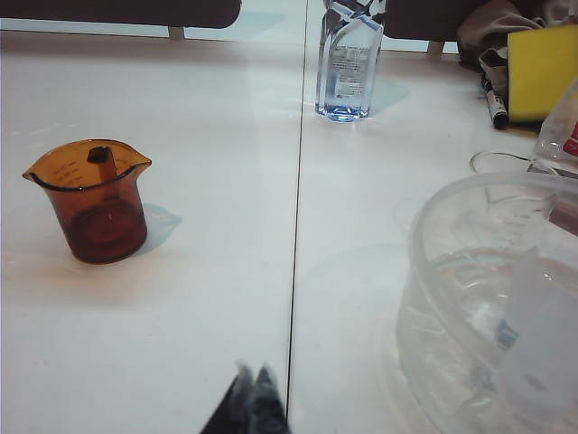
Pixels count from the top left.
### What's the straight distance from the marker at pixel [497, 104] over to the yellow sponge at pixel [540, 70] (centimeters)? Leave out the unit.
5.0

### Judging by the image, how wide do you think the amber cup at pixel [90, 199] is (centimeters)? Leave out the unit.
6.5

